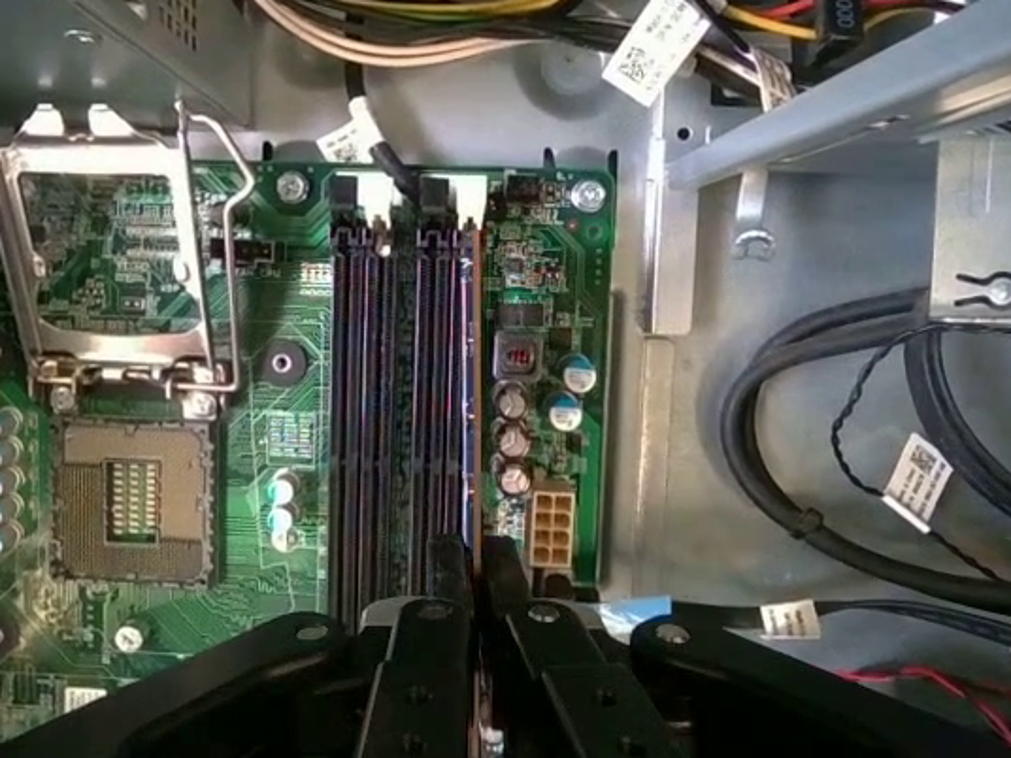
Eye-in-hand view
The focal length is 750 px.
Query: If the ram located at (472, 415) slides left in the image, does the sideways gap between it and the open CPU socket located at (129, 500) get smaller?
A: yes
B: no
Result: A
Query: If I want a cropped picture showing the open CPU socket located at (129, 500) without the ram located at (472, 415), should I cut from the left or right side?
A: right
B: left
Result: A
